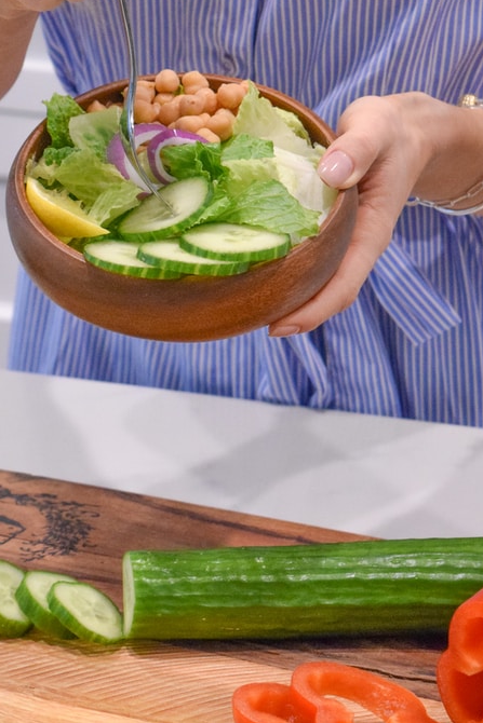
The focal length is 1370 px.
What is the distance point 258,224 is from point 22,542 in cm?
34

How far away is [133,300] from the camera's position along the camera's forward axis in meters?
0.86

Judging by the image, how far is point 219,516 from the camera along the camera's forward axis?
1078 millimetres

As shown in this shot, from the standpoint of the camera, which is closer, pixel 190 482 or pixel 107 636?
pixel 107 636

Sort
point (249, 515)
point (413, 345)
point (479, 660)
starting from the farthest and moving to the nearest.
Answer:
point (413, 345) → point (249, 515) → point (479, 660)

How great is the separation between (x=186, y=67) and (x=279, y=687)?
62 cm

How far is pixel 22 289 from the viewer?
1408mm

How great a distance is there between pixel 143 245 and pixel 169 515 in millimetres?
283

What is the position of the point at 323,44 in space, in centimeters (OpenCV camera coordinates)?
(7, -29, 123)

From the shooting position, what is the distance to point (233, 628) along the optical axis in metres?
0.95

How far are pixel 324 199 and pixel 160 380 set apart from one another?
44 cm

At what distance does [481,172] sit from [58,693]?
55cm

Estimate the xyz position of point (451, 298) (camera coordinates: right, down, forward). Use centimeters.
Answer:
(20, -6, 132)

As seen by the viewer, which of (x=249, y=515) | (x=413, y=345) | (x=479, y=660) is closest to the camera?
(x=479, y=660)

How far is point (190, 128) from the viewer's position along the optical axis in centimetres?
94

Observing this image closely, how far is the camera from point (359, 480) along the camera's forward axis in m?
1.13

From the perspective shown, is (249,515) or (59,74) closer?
(249,515)

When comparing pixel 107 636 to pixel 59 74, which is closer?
pixel 107 636

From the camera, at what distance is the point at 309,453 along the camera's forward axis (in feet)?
3.83

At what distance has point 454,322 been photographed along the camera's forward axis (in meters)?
1.27

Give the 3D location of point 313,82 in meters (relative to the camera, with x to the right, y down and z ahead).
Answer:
(0.07, -0.26, 1.25)

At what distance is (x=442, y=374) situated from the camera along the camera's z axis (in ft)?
4.36

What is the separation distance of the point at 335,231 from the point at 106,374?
1.66 ft
